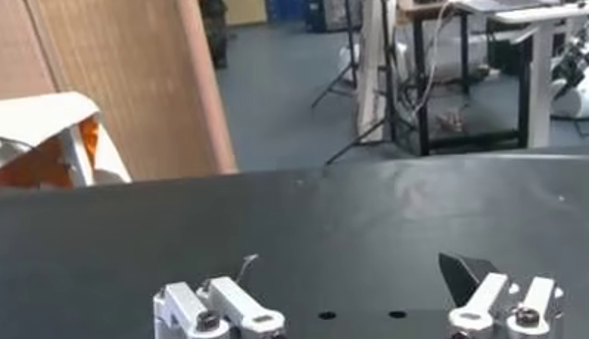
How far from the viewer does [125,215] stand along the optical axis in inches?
22.85

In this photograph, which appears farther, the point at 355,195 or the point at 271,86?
the point at 271,86

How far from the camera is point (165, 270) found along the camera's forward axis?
46.9cm

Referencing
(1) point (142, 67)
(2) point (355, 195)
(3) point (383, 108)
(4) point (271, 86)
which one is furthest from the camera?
(4) point (271, 86)

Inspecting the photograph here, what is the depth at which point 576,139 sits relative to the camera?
7.686 feet

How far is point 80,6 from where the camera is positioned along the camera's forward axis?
1772mm

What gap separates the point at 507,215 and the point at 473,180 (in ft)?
0.26

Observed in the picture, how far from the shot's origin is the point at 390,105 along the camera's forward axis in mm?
2276

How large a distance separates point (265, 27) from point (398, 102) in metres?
4.79

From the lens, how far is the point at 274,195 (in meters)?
0.57

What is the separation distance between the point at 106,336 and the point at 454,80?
347.0cm

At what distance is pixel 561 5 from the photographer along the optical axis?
1.39 metres

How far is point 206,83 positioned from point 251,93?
252.4cm

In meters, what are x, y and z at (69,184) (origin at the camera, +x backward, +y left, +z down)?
(-1.332, 0.595, 0.040)

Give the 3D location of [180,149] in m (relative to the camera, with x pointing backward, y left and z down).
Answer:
(-2.117, 0.486, -0.087)

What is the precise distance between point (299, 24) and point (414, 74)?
4896 mm

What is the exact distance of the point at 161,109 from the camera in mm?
2023

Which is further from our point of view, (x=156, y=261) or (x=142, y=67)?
(x=142, y=67)

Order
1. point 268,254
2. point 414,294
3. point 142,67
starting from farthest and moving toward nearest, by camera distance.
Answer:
point 142,67 → point 268,254 → point 414,294

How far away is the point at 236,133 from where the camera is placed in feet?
10.70

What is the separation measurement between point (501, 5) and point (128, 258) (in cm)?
145.4

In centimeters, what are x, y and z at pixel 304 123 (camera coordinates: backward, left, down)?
(-323.8, -6.8, -31.1)
